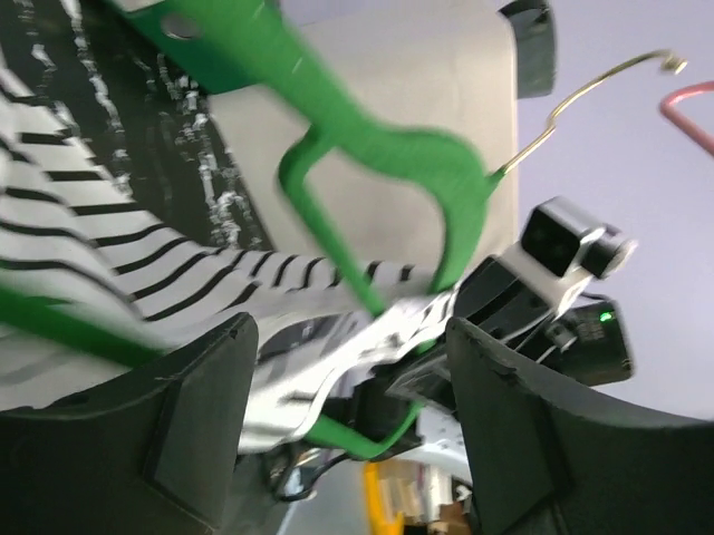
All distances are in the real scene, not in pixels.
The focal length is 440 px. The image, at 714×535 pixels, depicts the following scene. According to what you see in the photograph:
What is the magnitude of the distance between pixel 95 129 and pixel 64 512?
0.978 ft

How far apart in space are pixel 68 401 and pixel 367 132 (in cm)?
8.9

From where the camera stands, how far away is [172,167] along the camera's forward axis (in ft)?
1.18

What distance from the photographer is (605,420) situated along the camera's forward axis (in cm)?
6.4

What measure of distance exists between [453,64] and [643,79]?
431mm

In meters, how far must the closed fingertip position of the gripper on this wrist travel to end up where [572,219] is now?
0.20

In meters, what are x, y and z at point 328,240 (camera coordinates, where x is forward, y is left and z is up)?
(0.138, 0.009, 0.010)

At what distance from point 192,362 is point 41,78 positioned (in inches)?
9.95

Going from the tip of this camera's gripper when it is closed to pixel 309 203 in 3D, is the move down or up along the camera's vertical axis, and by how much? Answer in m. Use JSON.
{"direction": "up", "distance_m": 0.038}

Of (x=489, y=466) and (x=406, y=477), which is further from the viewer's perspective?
(x=406, y=477)

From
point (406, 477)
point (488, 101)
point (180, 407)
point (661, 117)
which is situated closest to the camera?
point (180, 407)

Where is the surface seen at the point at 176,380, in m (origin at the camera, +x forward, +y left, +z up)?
(0.088, 0.037, -0.022)

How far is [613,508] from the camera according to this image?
0.06 m

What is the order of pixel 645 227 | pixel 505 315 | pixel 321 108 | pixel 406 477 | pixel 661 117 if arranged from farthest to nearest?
pixel 406 477 > pixel 645 227 > pixel 661 117 > pixel 505 315 > pixel 321 108

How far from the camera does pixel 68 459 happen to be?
0.05 metres

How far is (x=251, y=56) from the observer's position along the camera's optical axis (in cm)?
8.6

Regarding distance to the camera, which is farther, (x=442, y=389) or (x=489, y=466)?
(x=442, y=389)

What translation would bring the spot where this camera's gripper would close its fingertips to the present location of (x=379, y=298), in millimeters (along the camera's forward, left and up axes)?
(32, -11, 8)

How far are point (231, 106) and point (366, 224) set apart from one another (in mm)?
182

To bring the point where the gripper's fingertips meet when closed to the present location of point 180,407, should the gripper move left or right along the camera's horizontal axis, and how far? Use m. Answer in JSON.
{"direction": "left", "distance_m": 0.032}

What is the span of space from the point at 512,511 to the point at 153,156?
1.132 ft

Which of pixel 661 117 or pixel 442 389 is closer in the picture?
pixel 442 389

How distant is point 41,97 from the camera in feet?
0.83

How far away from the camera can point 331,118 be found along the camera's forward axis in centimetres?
10.6

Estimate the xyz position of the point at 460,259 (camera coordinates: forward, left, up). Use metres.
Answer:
(0.198, -0.046, 0.006)

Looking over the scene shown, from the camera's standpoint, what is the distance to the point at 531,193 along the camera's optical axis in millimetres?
698

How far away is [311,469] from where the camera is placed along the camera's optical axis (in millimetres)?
562
